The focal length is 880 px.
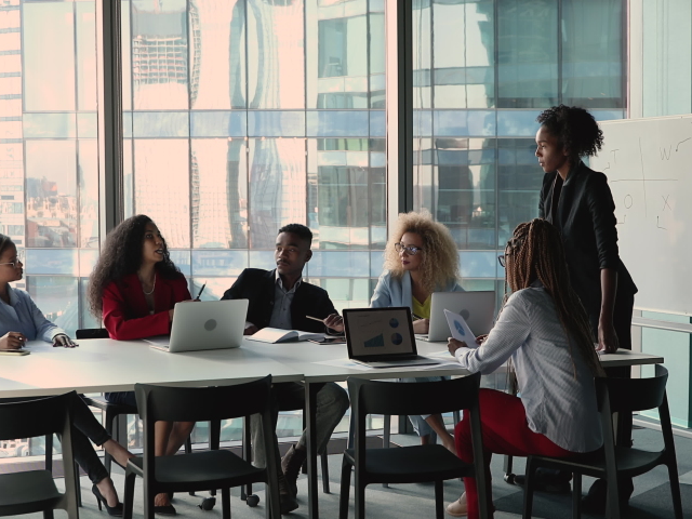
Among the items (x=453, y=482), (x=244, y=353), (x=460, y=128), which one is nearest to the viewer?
(x=244, y=353)

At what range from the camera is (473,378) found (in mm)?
2885

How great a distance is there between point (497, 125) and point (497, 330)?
2.58m

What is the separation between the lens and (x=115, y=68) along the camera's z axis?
472cm

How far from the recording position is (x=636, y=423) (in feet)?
17.3

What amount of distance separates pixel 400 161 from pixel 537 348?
2.38 meters

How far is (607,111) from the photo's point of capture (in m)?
5.55

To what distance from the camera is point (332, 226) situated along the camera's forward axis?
5170 millimetres

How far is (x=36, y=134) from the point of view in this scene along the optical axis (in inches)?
183

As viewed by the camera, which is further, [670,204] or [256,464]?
[670,204]

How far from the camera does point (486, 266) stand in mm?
5336

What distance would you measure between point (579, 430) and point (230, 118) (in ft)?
9.28

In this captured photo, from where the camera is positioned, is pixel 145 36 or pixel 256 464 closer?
pixel 256 464

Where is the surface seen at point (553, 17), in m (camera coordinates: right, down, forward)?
(1.27, -1.49, 5.41)

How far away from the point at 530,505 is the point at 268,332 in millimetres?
1388

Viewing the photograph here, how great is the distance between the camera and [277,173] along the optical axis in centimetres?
507

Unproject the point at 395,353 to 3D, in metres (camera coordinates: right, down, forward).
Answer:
(0.19, 0.36, 3.35)

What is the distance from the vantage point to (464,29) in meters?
5.25

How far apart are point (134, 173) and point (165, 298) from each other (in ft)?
3.76

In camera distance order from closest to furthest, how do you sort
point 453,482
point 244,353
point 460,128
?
point 244,353
point 453,482
point 460,128

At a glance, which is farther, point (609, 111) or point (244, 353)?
point (609, 111)

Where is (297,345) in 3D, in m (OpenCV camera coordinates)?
(-0.20, 0.36, 3.72)

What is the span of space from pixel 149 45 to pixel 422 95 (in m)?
1.59
